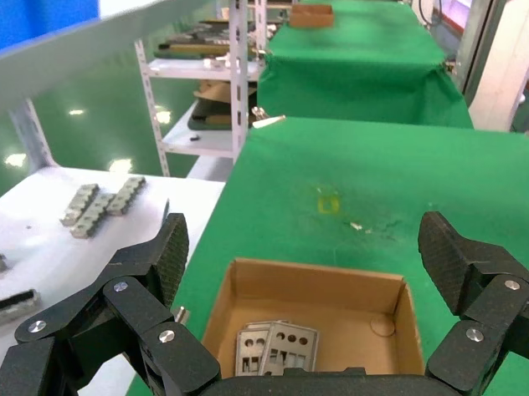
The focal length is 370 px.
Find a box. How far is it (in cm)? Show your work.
Pixel: (314, 16)
Edges: (290, 15), (333, 15)
Size in the image = 333 − 290 = 43 px
Physical size ≈ 18.0 cm
Depth = focal length × physical size / size in the image = 370 × 18.0 / 43 = 154.9 cm
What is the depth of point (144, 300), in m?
0.10
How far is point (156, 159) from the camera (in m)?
2.09
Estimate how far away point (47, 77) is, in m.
0.20
